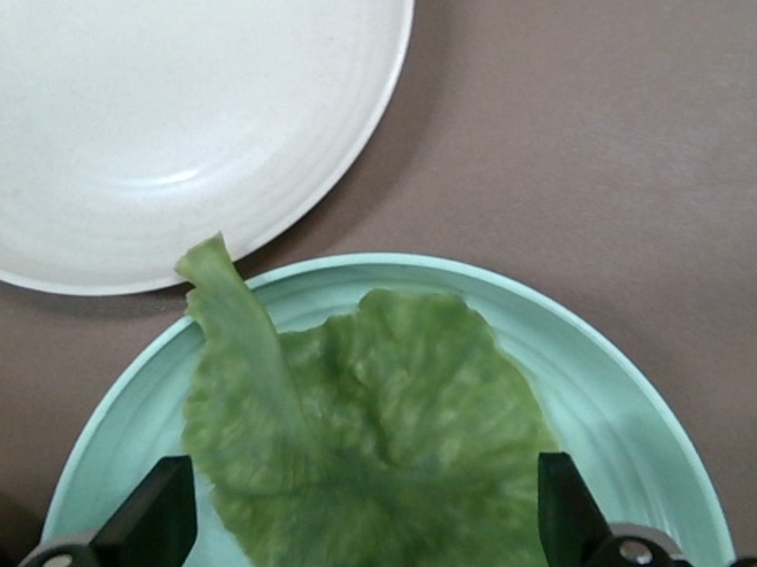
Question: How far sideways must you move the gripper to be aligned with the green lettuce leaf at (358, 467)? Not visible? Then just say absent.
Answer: 0.4 cm left

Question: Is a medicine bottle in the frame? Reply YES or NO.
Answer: NO

